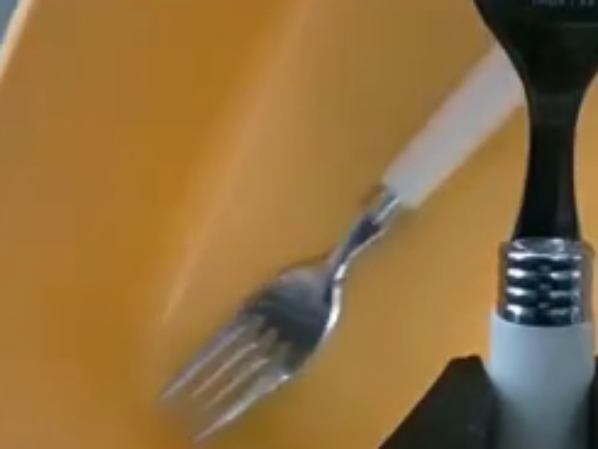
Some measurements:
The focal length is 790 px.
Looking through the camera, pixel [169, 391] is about 21.9 centimetres away.
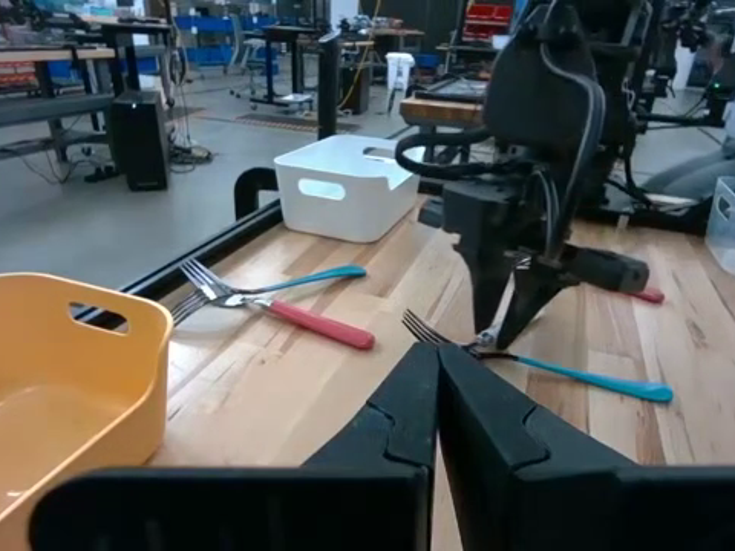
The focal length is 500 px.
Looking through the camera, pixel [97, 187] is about 347.2 centimetres away.
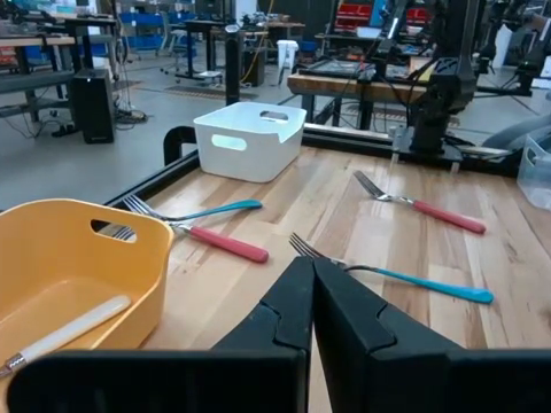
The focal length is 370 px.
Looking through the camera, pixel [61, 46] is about 341.9 centimetres away.
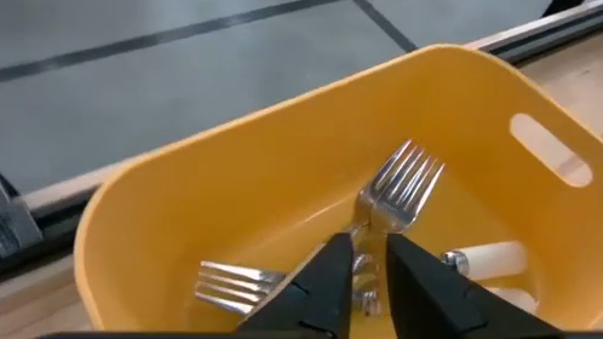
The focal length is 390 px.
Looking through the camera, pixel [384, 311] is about 18.2 centimetres away.
